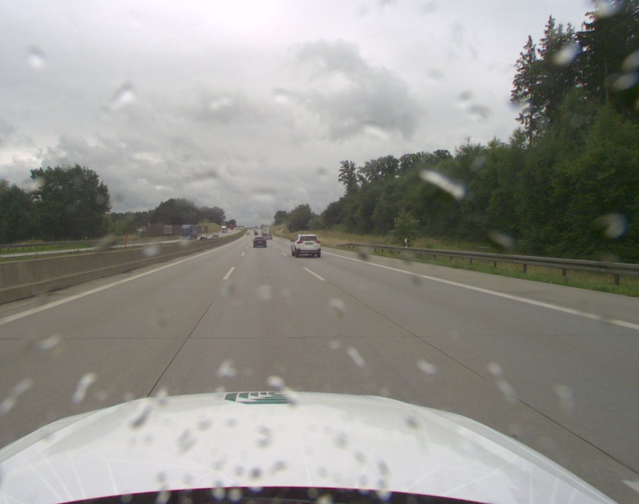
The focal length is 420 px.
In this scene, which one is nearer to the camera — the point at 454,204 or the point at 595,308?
the point at 595,308

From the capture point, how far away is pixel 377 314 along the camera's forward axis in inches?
324

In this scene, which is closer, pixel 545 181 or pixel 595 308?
pixel 595 308

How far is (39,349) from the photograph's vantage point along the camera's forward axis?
5.17m

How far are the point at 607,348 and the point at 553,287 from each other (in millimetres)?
7298

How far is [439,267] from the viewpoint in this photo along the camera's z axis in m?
20.2

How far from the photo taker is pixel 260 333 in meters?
6.47

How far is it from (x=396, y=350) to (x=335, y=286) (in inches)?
272

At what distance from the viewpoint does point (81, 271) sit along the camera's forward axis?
1342 cm

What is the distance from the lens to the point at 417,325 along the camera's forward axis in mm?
7415

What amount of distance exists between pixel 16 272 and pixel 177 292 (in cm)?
412

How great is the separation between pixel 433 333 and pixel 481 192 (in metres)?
50.3

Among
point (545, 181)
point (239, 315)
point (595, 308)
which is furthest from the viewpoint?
point (545, 181)

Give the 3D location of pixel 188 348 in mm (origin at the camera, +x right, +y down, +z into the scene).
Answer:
(-1818, 1310, 5511)

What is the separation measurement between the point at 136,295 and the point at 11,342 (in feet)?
16.1

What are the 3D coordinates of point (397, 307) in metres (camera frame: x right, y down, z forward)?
(1.52, 1.14, 9.08)

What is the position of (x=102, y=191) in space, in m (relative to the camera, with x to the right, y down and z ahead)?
(-38.85, -10.70, 68.25)

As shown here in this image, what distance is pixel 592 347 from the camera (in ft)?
20.6

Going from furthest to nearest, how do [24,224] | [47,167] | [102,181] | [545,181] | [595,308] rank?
[102,181] → [47,167] → [24,224] → [545,181] → [595,308]

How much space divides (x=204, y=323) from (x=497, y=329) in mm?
4809

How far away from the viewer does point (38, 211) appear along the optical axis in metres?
61.7

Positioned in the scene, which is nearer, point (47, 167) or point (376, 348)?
point (376, 348)

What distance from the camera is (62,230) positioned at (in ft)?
227
